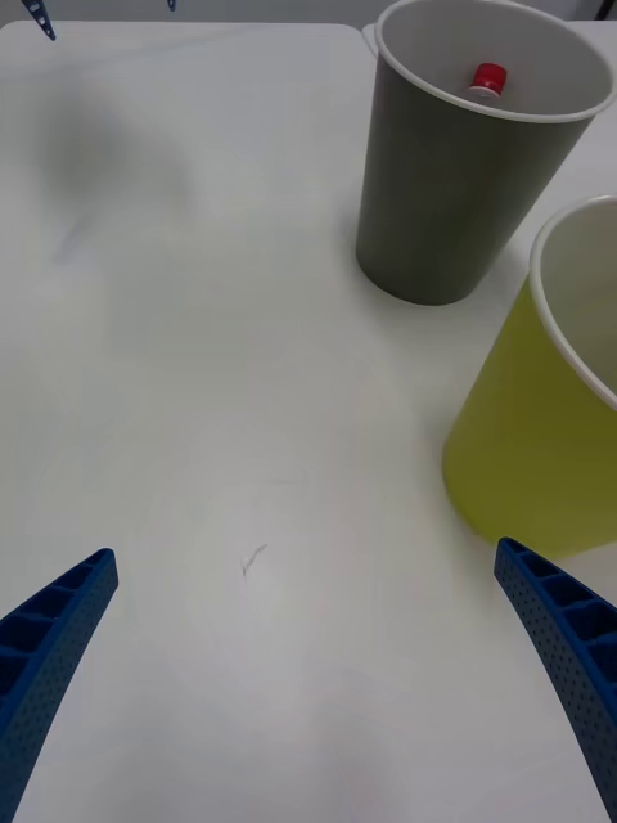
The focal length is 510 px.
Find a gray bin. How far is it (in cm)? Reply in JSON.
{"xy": [450, 169], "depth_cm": 41.5}
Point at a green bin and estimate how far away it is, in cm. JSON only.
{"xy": [541, 437], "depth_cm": 30.2}
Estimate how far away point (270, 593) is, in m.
0.389
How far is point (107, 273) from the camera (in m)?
0.528
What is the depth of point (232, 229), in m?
0.594
